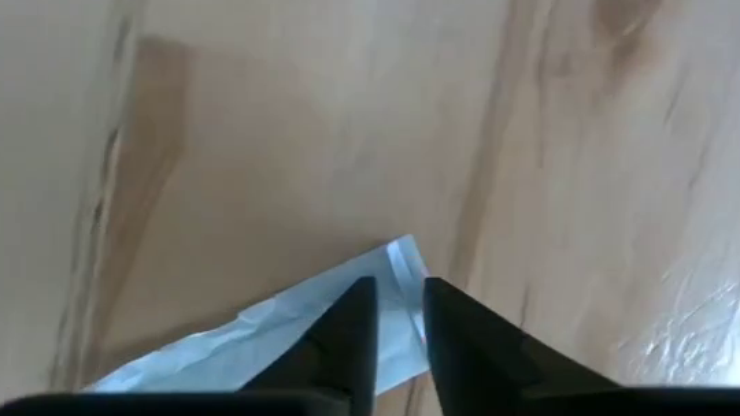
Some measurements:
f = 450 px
Is the spot at column 344, row 226 out past 20 cm from the camera?
=> no
The spot at column 47, row 129: less than 4 cm from camera?
=> no
Estimate the camera's range to the spot at column 350, row 117.
=> 10.6 cm
